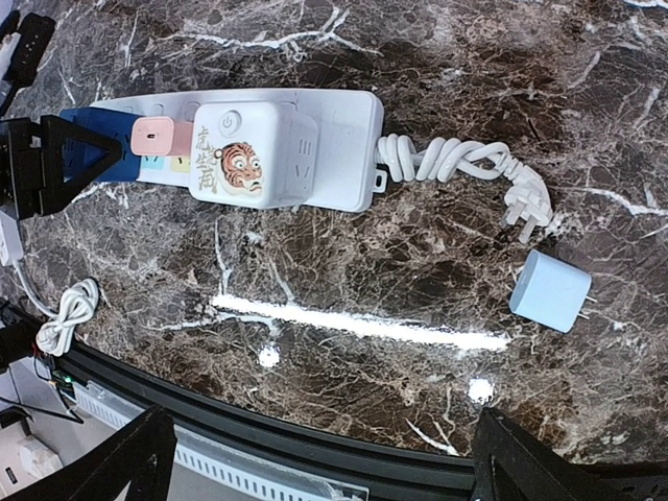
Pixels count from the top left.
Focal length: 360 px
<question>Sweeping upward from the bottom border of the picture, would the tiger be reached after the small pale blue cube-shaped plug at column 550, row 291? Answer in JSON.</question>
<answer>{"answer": "yes"}</answer>
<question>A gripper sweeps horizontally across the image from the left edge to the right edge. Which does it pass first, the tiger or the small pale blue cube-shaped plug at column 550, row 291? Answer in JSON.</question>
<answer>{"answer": "the tiger"}</answer>
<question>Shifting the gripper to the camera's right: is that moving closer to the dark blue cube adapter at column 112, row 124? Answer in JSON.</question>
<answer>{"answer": "no"}</answer>
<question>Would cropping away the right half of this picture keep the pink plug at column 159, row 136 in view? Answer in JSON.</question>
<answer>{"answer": "yes"}</answer>
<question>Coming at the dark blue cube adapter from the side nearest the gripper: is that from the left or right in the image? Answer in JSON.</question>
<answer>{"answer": "right"}</answer>
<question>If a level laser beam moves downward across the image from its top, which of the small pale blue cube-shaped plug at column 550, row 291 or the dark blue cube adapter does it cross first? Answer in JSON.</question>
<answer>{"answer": "the dark blue cube adapter"}</answer>
